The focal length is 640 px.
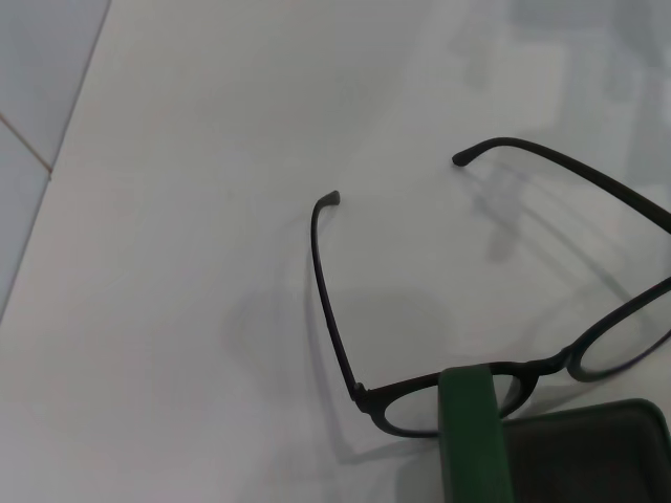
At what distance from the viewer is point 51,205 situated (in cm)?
39.3

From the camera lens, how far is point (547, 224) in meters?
0.311

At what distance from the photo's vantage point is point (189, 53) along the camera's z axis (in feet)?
1.420

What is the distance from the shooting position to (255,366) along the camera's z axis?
12.03 inches

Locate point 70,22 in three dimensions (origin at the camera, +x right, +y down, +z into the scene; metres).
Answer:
(-0.178, -0.160, 0.445)

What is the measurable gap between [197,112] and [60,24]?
12.0cm

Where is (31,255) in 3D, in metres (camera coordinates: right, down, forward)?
(-0.173, 0.001, 0.376)

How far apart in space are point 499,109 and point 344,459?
0.669 ft

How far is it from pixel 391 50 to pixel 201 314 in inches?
7.79

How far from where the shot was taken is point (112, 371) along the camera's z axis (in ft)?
1.064

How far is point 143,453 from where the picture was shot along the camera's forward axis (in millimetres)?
298

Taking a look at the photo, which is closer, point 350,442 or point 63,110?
point 350,442

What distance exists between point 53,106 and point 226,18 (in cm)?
12.9

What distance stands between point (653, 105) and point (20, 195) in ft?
1.168

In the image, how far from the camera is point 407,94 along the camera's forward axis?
0.370 meters

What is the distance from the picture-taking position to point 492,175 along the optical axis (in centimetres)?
33.1

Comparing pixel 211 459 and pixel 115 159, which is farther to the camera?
pixel 115 159

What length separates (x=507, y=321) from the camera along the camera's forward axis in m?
0.291

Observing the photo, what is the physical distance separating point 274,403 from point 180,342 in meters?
0.062

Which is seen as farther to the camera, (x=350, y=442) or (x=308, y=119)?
(x=308, y=119)

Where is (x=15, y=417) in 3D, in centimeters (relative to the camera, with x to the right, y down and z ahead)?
(-15.8, 8.2, 32.5)
